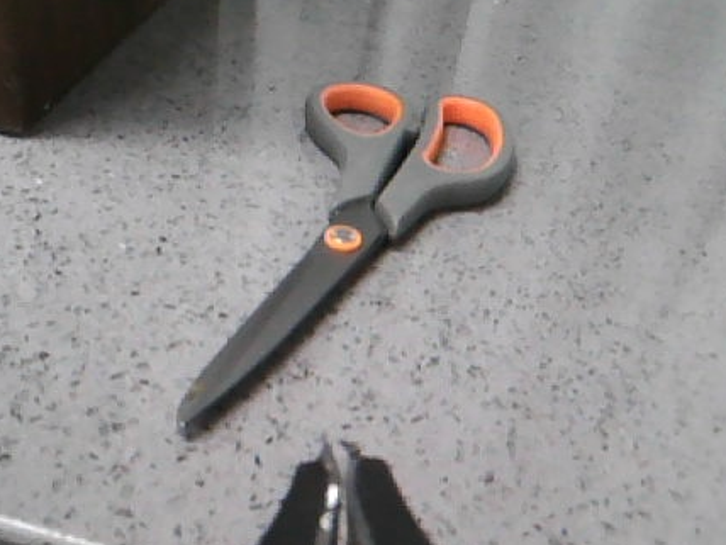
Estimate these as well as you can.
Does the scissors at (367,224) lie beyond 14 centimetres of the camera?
Yep.

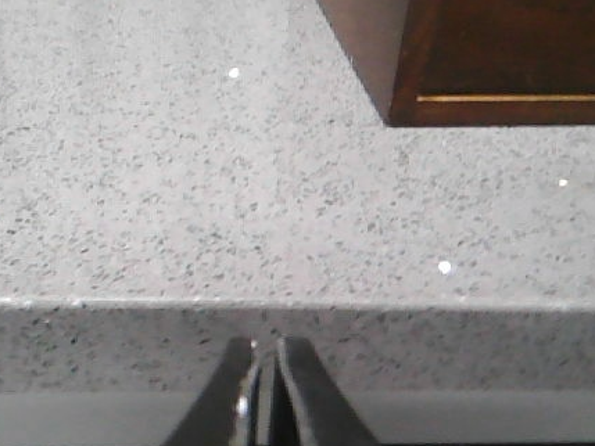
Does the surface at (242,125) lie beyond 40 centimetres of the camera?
Nope.

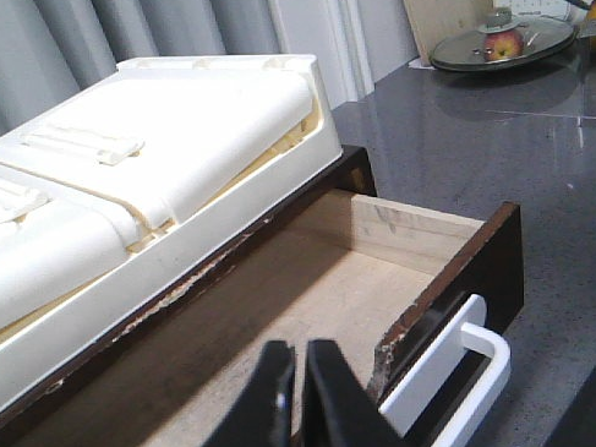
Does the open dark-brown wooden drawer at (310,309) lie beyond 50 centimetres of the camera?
Nope.

